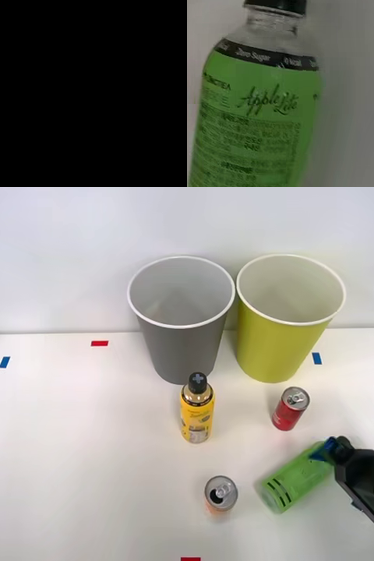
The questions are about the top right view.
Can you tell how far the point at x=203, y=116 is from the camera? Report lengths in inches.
6.4

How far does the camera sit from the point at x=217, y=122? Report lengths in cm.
15.5

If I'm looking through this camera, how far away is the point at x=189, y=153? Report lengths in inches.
9.6

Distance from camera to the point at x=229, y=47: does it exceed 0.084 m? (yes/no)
yes

